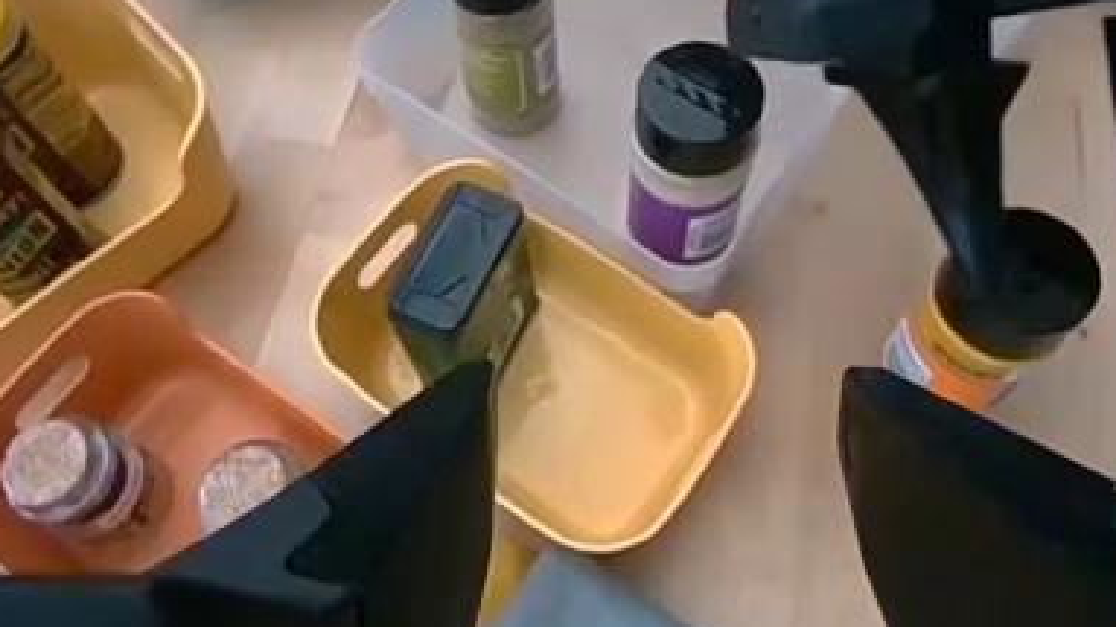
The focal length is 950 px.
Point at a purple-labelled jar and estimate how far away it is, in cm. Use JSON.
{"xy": [703, 86], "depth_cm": 33.0}
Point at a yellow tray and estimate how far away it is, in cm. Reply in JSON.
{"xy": [625, 386], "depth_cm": 39.4}
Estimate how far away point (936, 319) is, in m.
0.313
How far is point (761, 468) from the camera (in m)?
0.379
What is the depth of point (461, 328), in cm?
32.4
